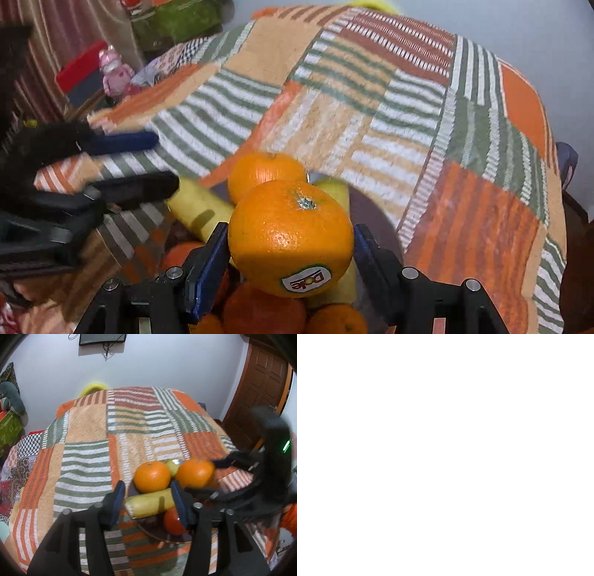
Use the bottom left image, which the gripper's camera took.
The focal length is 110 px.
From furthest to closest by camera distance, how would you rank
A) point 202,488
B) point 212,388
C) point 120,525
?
point 212,388, point 120,525, point 202,488

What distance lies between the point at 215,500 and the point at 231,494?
0.81 inches

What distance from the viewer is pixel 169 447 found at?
0.31m

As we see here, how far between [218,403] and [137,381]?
145.3 centimetres

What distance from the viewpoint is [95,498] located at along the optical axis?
0.19 metres

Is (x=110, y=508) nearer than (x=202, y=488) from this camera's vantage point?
Yes

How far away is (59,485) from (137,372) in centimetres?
113.6

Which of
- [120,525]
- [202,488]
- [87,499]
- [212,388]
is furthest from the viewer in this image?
[212,388]

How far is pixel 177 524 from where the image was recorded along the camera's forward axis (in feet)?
0.41

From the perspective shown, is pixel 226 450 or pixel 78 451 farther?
pixel 226 450

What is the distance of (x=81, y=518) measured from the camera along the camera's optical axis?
6.2cm

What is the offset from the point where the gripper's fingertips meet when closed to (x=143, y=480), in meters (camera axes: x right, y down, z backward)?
(-0.008, 0.010, -0.057)

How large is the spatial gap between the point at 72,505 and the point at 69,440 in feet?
0.56

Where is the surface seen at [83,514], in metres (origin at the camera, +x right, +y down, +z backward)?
(-0.049, 0.045, -0.066)

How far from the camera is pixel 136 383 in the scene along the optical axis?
99.7cm

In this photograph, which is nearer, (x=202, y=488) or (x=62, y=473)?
(x=202, y=488)

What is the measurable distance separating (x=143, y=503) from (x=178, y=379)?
137.4 centimetres

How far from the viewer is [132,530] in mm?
158

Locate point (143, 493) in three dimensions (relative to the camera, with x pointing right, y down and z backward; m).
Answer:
(-0.011, 0.071, -0.198)

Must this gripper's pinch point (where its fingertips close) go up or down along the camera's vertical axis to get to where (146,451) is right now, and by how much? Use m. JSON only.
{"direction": "up", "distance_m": 0.040}

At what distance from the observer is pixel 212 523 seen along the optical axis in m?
0.06

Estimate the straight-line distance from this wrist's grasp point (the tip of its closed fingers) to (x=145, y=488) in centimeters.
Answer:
6.2

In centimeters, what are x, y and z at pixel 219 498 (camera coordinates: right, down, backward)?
(8.0, 5.0, -10.4)

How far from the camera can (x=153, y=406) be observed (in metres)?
0.39

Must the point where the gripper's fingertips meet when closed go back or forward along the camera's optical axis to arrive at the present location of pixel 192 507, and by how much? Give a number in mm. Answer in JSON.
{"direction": "back", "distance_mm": 56}

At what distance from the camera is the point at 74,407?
0.28 m

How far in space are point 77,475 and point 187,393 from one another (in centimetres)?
149.1
